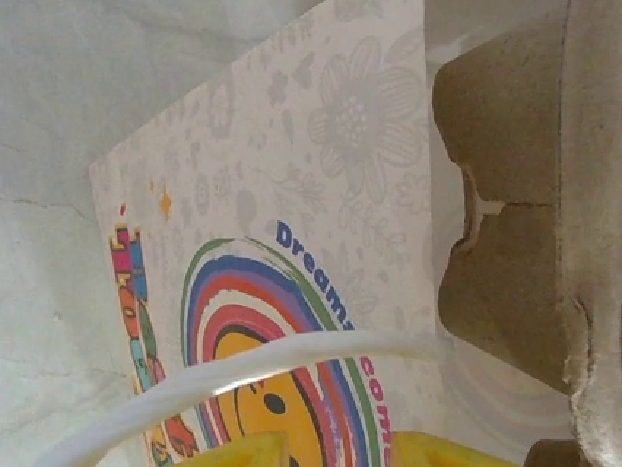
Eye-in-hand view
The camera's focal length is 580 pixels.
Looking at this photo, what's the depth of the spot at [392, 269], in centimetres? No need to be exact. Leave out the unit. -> 12
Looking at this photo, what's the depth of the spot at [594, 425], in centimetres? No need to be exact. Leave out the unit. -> 9
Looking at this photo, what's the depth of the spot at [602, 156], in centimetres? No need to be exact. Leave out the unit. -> 8
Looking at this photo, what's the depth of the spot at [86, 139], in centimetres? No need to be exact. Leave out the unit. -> 32
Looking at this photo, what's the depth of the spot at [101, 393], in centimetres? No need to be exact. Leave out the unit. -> 32
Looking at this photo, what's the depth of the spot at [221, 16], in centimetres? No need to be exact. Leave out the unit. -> 37
